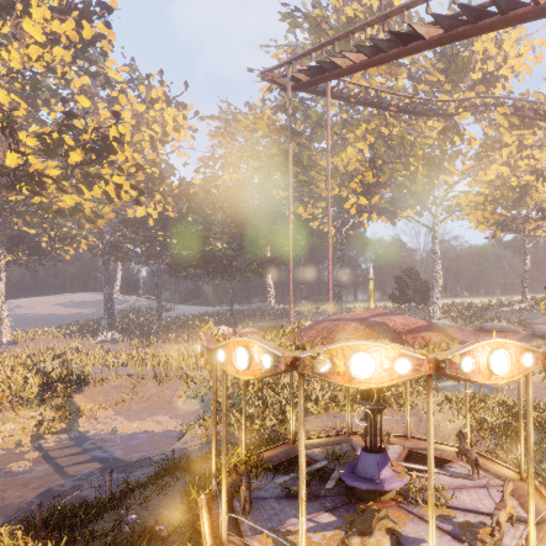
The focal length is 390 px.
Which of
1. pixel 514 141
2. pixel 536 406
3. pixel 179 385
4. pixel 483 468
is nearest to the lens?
pixel 483 468

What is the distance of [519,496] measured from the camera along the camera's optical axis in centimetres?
815

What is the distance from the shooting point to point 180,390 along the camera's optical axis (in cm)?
2484

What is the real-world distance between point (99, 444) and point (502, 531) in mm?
17127

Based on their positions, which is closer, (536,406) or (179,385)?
(536,406)

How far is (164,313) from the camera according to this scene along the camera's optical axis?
78609 mm

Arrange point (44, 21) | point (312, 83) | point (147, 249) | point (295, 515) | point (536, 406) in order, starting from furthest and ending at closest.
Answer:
point (147, 249) > point (44, 21) > point (312, 83) > point (536, 406) > point (295, 515)

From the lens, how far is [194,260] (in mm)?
49383

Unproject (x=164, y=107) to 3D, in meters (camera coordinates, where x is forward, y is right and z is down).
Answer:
(52.27, -13.00, -20.30)

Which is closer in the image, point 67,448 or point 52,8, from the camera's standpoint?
point 67,448

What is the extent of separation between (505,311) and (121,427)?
4111 centimetres

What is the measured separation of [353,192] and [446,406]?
3157 centimetres

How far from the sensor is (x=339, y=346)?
5.53 metres

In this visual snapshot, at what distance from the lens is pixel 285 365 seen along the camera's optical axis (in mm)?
5841

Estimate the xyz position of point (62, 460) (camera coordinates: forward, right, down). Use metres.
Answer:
(16.73, -8.36, 7.62)

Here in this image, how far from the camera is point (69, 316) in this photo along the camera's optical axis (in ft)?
265

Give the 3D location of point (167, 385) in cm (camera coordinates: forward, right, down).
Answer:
(2530, -643, 708)

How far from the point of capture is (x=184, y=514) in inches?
402

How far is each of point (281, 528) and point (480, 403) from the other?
1165cm

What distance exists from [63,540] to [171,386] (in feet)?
55.7

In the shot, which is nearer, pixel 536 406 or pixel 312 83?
pixel 536 406

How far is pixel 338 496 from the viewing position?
887 cm

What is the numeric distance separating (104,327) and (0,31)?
115 ft
